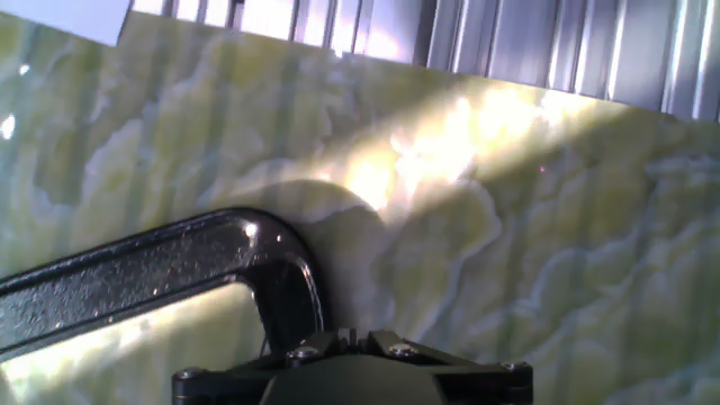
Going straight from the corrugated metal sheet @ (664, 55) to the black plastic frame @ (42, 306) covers 406mm.
